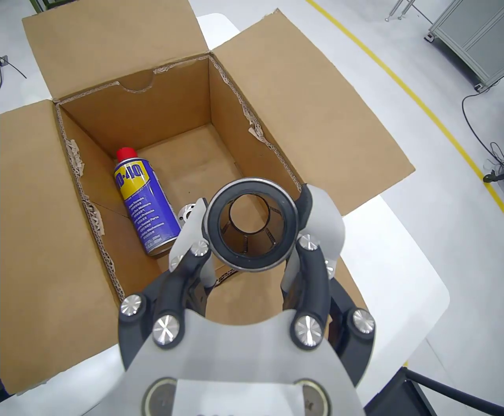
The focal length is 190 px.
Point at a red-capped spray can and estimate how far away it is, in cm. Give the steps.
Pixel: (145, 205)
Endpoints: (128, 211), (165, 195)
Apparent size = sqrt((165 - 128)**2 + (211 - 195)**2) = 40 px
Real size ~ 6.1 cm
Distance from the camera = focal length * real size / apparent size = 190 * 6.1 / 40 = 29.0 cm
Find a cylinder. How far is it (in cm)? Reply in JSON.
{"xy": [252, 184], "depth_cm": 10.2}
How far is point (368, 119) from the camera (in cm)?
22.9
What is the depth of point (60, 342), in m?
0.149
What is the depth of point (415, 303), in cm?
36.2
